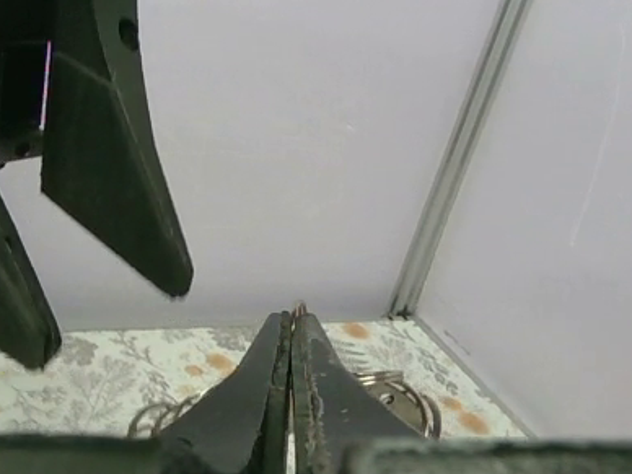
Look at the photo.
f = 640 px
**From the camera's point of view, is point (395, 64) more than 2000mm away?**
no

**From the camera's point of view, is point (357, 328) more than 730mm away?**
yes

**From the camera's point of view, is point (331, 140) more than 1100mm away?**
no

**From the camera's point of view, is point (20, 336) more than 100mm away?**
yes

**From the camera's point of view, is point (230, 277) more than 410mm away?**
yes

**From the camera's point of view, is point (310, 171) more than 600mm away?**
yes

